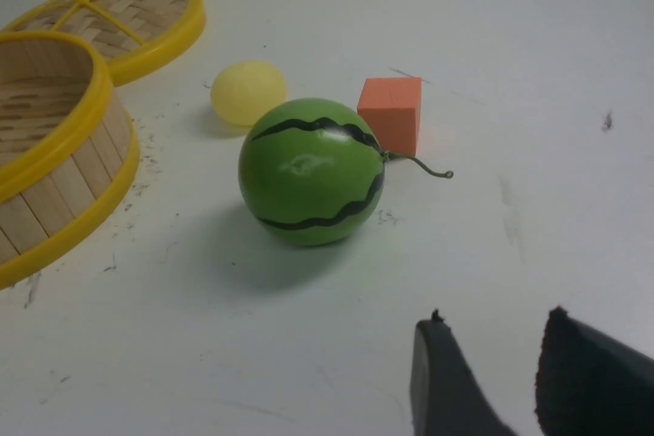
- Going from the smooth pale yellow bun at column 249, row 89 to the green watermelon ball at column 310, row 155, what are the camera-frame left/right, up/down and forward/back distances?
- 3.5cm to the right, 6.2cm down, 12.4cm back
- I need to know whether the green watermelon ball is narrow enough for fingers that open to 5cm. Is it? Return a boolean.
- false
